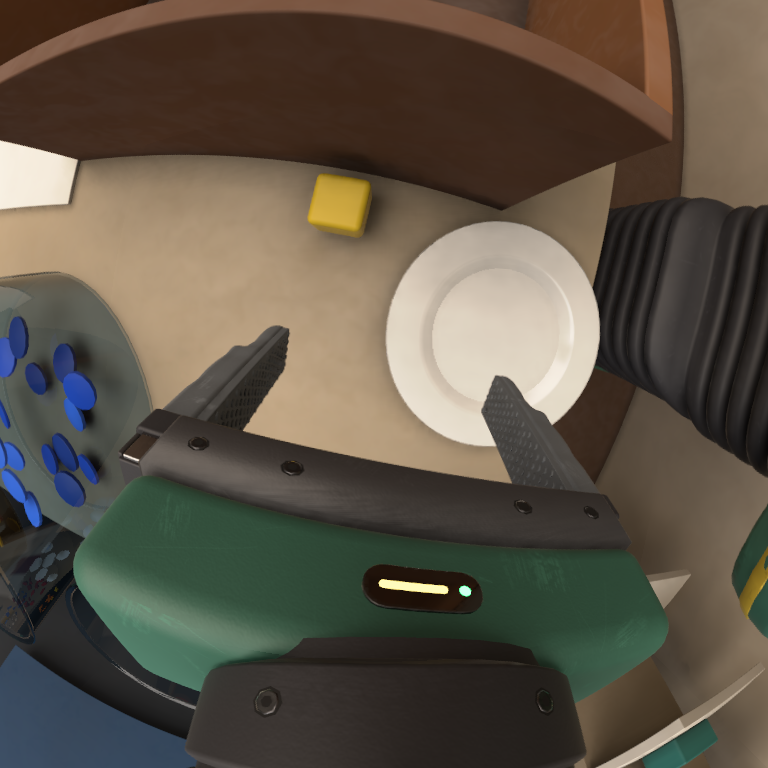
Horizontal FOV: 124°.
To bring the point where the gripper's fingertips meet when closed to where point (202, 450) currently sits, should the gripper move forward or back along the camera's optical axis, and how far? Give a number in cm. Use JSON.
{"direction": "back", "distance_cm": 12.1}

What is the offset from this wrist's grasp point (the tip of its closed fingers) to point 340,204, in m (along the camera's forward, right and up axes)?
(0.082, -0.039, 0.143)

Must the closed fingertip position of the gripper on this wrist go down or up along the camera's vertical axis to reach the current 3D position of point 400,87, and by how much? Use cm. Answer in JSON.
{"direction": "up", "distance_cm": 14.1}

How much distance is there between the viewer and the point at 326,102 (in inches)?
6.35

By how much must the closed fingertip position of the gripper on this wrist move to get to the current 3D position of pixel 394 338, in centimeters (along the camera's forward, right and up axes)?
(15.6, 0.7, 3.8)

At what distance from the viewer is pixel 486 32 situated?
0.08 meters

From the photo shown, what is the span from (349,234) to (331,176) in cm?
5.9

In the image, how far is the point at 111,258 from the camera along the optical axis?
12.52 inches

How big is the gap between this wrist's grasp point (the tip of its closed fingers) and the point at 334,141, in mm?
192

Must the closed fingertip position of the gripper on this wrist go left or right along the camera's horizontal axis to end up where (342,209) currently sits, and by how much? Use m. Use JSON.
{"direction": "left", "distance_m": 0.038}

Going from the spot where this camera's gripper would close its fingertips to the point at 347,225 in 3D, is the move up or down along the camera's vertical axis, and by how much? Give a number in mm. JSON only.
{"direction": "up", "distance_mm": 126}

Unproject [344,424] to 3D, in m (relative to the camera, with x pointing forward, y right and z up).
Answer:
(0.386, -0.043, -0.045)

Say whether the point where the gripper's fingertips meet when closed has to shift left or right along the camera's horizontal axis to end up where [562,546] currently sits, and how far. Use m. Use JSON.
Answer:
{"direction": "right", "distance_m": 0.035}

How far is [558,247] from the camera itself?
0.32m

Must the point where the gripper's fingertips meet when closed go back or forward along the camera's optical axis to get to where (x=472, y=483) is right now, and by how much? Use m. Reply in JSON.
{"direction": "back", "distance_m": 0.110}

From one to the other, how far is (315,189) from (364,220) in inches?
2.04

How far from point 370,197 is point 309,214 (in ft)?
0.20

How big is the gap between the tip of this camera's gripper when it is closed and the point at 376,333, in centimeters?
17.7

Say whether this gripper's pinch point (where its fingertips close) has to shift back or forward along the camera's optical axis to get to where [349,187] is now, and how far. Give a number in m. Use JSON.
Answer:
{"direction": "forward", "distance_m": 0.078}

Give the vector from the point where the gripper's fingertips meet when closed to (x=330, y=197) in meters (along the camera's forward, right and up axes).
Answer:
(0.080, -0.048, 0.149)
